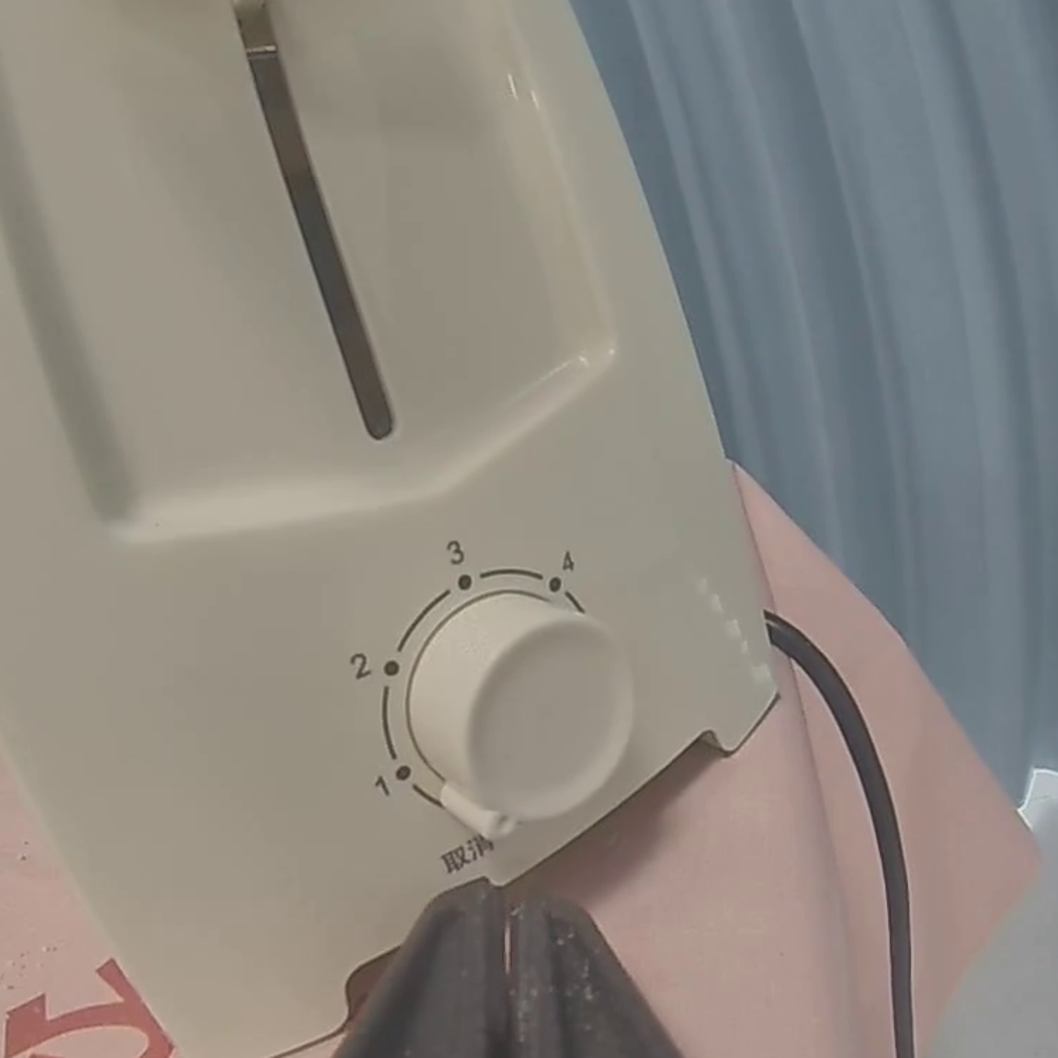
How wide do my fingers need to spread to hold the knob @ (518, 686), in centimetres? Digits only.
2.9

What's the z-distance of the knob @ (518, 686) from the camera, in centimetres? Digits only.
9.0

